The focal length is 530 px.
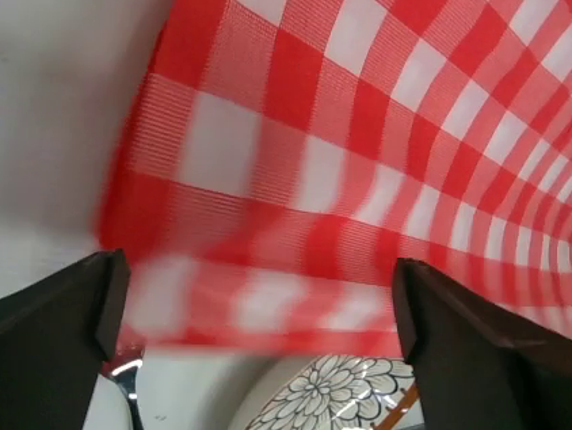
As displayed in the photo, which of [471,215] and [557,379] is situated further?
[471,215]

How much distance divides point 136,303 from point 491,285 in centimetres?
28.4

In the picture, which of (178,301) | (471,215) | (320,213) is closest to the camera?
(178,301)

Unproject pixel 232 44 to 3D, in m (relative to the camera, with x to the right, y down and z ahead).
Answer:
(-0.020, -0.064, 0.197)

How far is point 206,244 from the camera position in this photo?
0.745ft

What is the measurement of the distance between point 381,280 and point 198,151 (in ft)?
0.489

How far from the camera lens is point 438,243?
1.165ft

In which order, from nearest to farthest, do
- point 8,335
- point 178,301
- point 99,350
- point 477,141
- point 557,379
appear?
point 557,379
point 8,335
point 99,350
point 178,301
point 477,141

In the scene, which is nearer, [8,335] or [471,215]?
[8,335]

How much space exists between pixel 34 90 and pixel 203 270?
10.0 cm

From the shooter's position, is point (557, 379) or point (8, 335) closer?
point (557, 379)

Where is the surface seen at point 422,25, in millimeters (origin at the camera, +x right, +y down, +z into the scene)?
(64, -90, 251)

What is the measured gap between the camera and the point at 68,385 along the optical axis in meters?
0.119

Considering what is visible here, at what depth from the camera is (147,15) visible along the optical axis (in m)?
0.177

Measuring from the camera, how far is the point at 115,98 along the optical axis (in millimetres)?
188

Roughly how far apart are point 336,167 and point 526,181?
20.8 centimetres

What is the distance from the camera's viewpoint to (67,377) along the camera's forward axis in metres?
0.118

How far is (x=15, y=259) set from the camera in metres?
0.204

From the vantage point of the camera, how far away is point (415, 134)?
294 millimetres

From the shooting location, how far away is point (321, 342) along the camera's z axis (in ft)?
0.945

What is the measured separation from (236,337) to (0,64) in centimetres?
15.4

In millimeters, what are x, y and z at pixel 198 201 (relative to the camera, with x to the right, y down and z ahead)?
(-35, -6, 215)

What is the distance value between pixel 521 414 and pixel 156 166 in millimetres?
153
